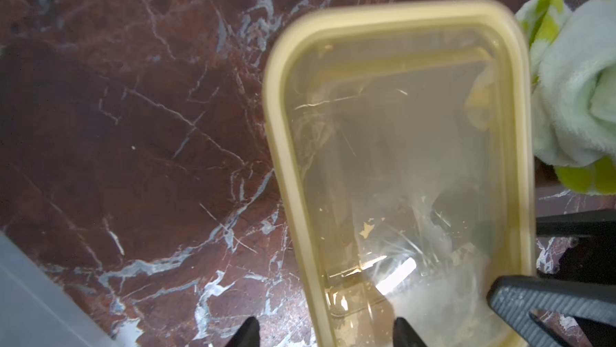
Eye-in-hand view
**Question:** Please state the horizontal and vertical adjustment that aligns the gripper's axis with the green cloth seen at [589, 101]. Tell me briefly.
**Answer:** Shift 165 mm to the right and 74 mm up.

